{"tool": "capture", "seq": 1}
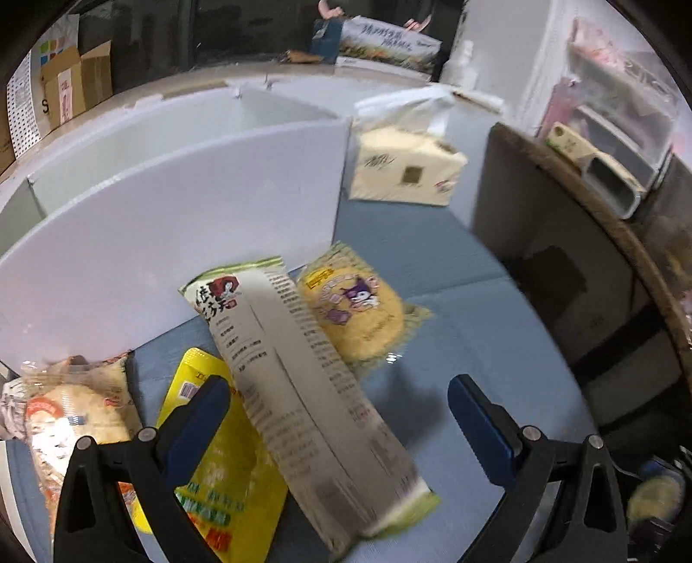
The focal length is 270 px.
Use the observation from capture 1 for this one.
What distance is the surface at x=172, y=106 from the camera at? 18.4 cm.
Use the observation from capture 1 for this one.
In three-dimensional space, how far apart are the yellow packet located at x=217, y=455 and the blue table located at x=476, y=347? 19.7 cm.
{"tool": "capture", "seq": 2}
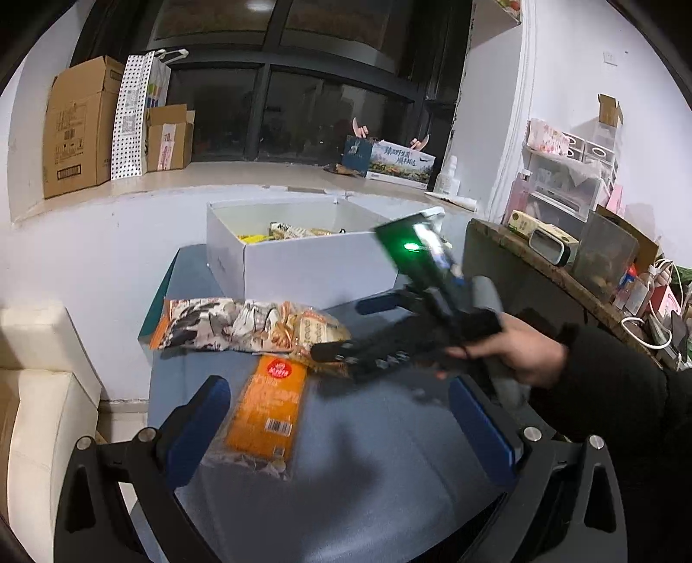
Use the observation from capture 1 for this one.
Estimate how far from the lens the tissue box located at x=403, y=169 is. 25.6 cm.
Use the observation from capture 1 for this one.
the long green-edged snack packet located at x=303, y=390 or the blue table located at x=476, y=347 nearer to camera The long green-edged snack packet.
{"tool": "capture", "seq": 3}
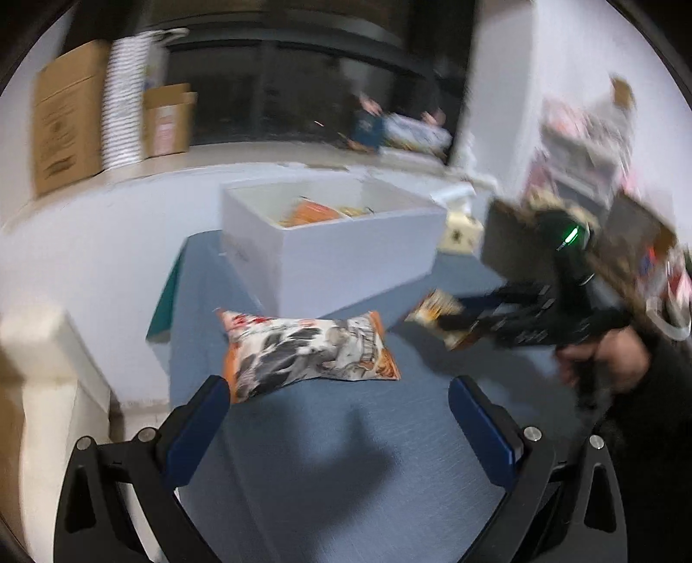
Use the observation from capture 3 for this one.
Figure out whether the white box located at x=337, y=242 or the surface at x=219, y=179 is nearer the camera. The white box located at x=337, y=242.
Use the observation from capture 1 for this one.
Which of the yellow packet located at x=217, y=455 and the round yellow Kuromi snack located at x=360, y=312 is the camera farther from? The round yellow Kuromi snack.
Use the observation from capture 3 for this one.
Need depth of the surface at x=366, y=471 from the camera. 17.4 cm.
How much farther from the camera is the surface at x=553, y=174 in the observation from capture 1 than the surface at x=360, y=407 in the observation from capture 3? 10.8 cm.
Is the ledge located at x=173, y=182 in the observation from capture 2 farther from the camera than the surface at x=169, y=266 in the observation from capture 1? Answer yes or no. Yes.
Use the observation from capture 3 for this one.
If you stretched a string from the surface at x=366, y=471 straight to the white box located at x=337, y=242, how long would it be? 20.8 cm.
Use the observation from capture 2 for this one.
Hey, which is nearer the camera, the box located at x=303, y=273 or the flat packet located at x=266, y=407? The flat packet.
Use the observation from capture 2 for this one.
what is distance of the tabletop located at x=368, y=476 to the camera 19.5 cm.
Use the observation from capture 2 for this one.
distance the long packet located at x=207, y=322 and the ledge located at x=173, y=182 43.9 cm.
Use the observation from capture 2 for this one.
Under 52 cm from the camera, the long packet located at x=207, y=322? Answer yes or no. Yes.
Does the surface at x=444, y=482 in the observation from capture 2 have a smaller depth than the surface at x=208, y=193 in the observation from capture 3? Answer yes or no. Yes.
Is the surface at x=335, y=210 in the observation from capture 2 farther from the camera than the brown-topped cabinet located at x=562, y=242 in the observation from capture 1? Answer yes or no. No.
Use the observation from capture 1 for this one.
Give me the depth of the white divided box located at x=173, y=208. 10.7 cm.
